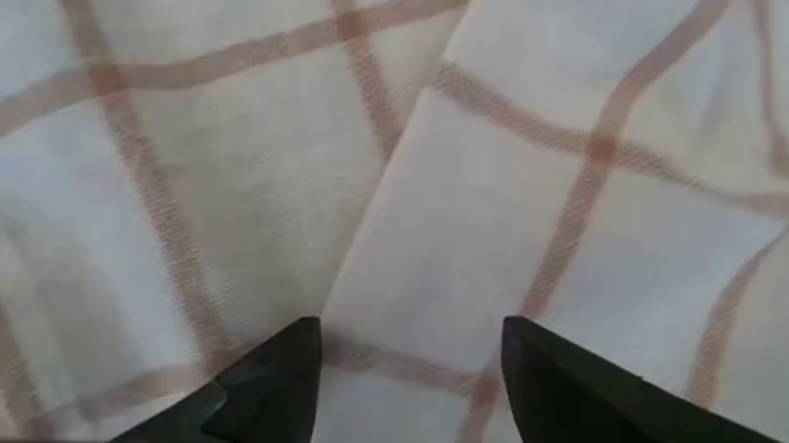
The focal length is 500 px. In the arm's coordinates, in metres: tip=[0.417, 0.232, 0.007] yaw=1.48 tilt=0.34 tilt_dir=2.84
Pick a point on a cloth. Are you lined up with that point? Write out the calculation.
Cloth: at (413, 159)
Going straight down, the gripper lands at: (411, 335)
Offset right in the image: about 0.000 m
Offset up in the image: about 0.042 m
Image right, in the arm's axes = (cos(yaw), sin(yaw)) = (cos(1.48), sin(1.48)) = (0.091, 0.996)
Image up, in the arm's axes = (-sin(yaw), cos(yaw)) = (-0.996, 0.091)
Move = offset right * image right + offset up * image up = 0.000 * (0.091, 0.996) + 0.042 * (-0.996, 0.091) = (-0.042, 0.004) m
Target = tip + move = (0.417, 0.232) + (-0.042, 0.004) = (0.375, 0.236) m
Distance to move = sqrt((-0.042)^2 + 0.004^2) = 0.042 m
Lined up (within 0.02 m)? 0.042 >= 0.02, so no
